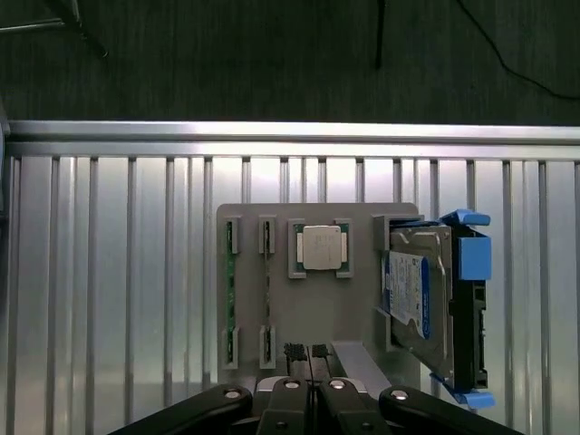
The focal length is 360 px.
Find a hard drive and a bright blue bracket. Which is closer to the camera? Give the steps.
Hard drive: pixel (411, 290), depth ≈ 27.9 cm
Bright blue bracket: pixel (474, 256), depth ≈ 21.6 cm
Comparison: 21.6 < 27.9
Closer: bright blue bracket
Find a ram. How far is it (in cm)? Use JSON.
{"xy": [229, 292], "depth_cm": 34.4}
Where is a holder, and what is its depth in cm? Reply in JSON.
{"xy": [353, 307], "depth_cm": 36.4}
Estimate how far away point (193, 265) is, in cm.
36.6
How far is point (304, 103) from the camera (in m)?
1.218
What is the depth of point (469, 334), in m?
0.219
